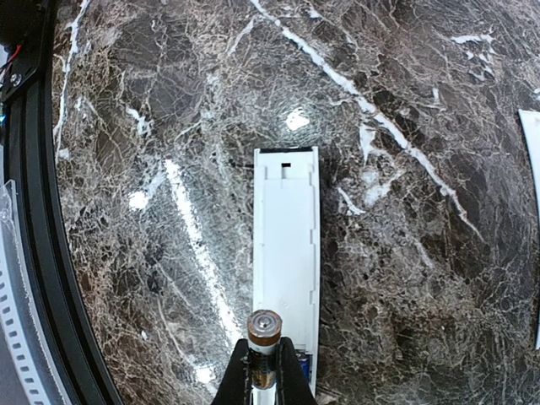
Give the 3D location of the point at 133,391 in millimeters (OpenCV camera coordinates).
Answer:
(-83, 122, 147)

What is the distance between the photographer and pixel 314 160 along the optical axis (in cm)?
12.7

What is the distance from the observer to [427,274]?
0.425 ft

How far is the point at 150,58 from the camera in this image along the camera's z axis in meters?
0.18

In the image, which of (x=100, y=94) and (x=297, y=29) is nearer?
(x=297, y=29)

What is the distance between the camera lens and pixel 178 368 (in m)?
0.14

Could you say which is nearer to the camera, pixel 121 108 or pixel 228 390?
pixel 228 390

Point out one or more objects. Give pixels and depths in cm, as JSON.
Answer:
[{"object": "remote control", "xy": [287, 245], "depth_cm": 12.3}, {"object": "battery", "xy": [263, 329], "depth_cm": 7.6}]

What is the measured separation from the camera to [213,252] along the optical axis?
5.95 inches

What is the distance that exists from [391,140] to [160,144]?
133mm

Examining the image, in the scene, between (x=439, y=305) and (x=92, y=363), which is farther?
(x=92, y=363)

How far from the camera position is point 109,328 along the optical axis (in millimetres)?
156

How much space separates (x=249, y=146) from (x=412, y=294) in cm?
11.7

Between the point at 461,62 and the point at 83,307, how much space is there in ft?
0.98

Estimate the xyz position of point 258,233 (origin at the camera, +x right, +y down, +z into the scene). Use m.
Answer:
(-0.002, 0.013, 0.126)

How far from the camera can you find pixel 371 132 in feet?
0.48

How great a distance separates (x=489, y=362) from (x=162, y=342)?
0.634 ft

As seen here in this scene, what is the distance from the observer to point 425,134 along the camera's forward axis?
0.14 metres
